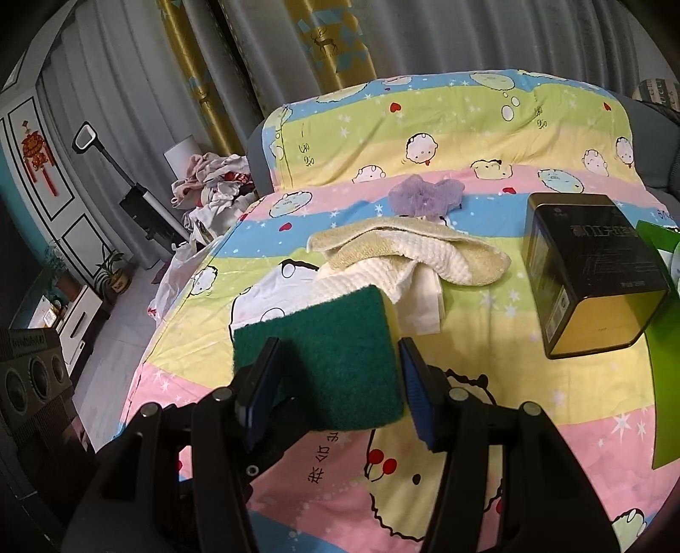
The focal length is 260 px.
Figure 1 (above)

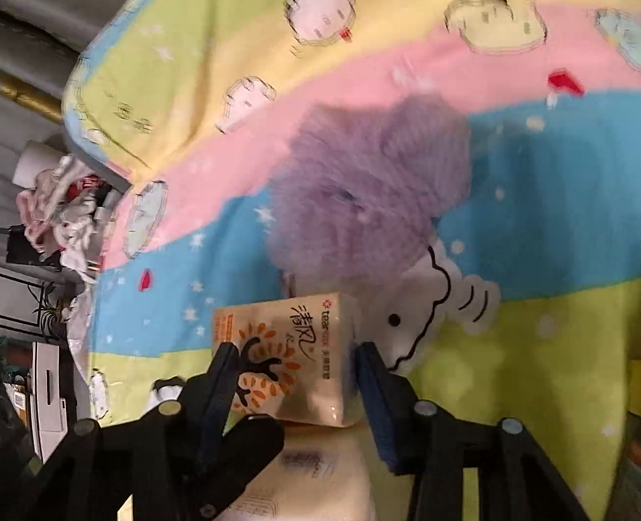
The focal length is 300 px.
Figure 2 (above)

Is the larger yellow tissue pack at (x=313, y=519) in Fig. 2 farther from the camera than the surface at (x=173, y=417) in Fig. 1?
yes
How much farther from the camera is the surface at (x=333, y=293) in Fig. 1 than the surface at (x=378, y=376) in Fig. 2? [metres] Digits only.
0.121
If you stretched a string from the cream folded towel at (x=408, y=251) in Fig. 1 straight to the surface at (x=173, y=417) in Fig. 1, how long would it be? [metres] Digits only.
0.202
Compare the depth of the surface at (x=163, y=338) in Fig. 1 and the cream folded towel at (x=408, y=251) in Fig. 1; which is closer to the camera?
cream folded towel at (x=408, y=251) in Fig. 1
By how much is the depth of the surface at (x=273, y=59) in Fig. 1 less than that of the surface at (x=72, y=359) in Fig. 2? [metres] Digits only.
0.773
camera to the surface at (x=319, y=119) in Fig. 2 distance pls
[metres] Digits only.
0.158
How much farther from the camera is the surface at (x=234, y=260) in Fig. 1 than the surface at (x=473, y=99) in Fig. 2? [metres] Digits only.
0.295
